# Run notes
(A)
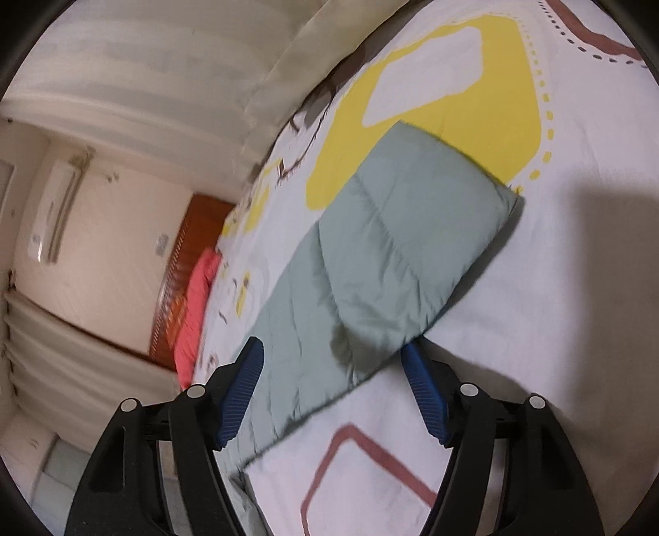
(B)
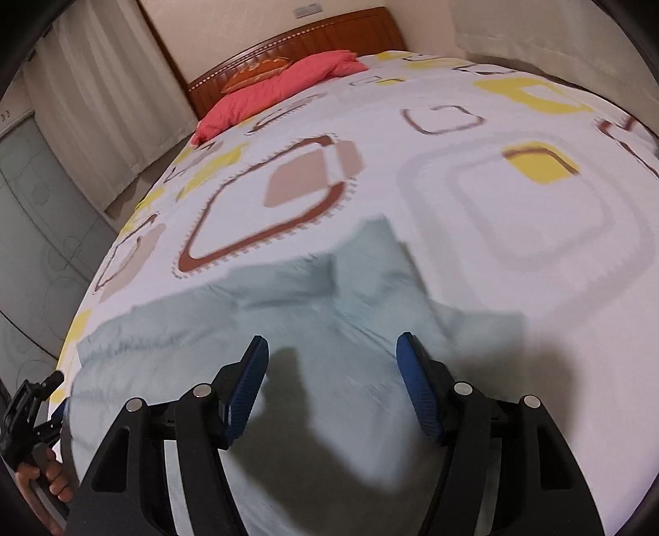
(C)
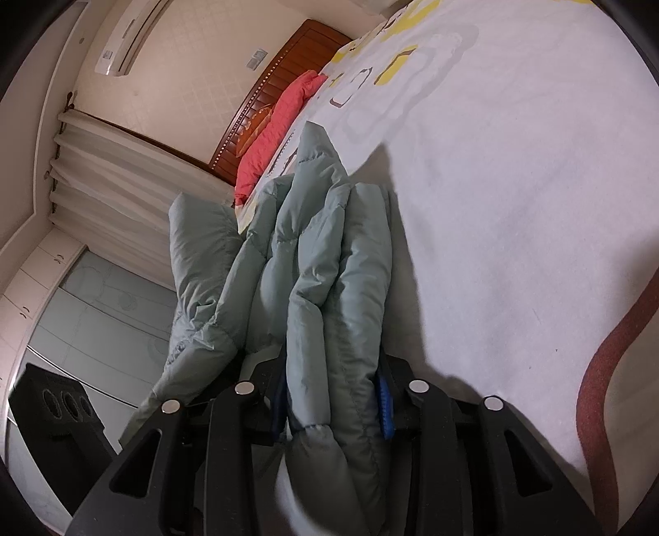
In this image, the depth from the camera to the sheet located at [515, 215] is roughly 7.9 cm.
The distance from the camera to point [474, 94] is 11.5 cm.
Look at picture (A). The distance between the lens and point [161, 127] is 60.4 cm.
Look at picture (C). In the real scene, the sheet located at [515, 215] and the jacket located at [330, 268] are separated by 8.4 cm, point to point.
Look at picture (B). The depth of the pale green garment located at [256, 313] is 19.3 cm.
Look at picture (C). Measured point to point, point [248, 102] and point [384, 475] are 199.4 cm apart.
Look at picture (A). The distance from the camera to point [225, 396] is 6.9 cm.
